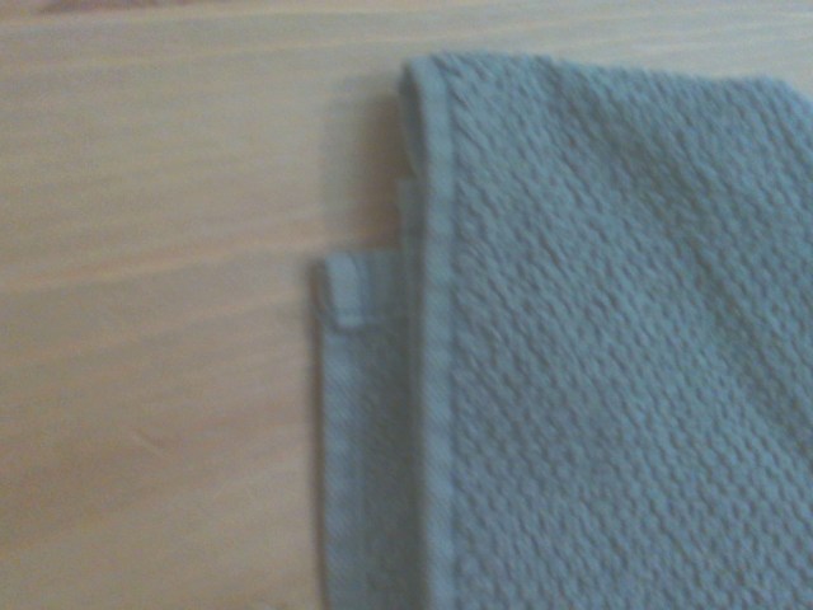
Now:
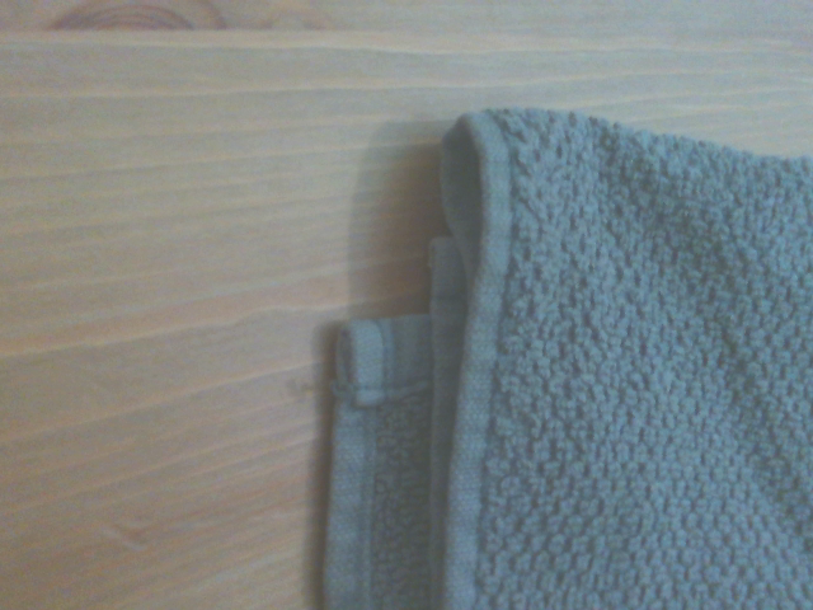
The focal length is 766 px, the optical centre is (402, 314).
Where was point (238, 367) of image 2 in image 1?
[232, 298]
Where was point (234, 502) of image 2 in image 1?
[240, 415]
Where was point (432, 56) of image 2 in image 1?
[383, 16]
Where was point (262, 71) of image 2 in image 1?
[227, 41]
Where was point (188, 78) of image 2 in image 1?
[162, 52]
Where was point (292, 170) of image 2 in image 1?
[263, 125]
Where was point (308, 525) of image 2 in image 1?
[310, 434]
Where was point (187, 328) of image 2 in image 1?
[182, 265]
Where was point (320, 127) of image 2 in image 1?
[285, 86]
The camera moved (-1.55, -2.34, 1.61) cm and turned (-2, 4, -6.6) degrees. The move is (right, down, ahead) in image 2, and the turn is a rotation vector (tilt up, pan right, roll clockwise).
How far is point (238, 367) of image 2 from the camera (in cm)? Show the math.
Same point in image 1: (232, 298)
Lens distortion: small
With the camera's turn undone = (232, 298) rotated by (2, -4, 6.6) degrees = (179, 248)
Shift in y = 248 - 367 = -119 px
Pixels from centre = 248 - 314 = -66 px
Depth = (focal length * move down - pixels from centre * move ahead) / shift = (766 * (-2.34) - (-66) * 1.61) / (-119) = (-1792.44 - (-106.26)) / (-119) = -1686.18 / (-119) = 14.2 cm
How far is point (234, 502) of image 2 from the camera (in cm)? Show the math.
Same point in image 1: (240, 415)
Lens distortion: small
With the camera's turn undone = (240, 415) rotated by (2, -4, 6.6) degrees = (175, 367)
Shift in y = 367 - 502 = -135 px
Pixels from centre = 367 - 314 = 53 px
Depth = (focal length * move down - pixels from centre * move ahead) / shift = (766 * (-2.34) - 53 * 1.61) / (-135) = (-1792.44 - 85.33) / (-135) = -1877.77 / (-135) = 13.9 cm
